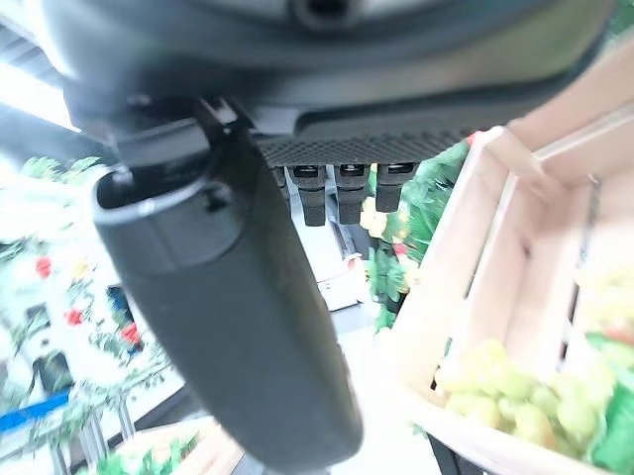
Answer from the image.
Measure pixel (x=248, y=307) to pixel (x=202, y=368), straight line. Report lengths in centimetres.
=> Approx. 2.0 cm.
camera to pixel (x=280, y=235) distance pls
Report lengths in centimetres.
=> Approx. 6.6 cm.
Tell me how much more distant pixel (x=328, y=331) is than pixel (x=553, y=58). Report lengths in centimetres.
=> Approx. 4.4 cm.
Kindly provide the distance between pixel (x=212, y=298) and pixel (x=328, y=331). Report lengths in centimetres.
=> Approx. 3.6 cm.
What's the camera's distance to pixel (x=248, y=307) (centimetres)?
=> Approx. 6.4 cm.
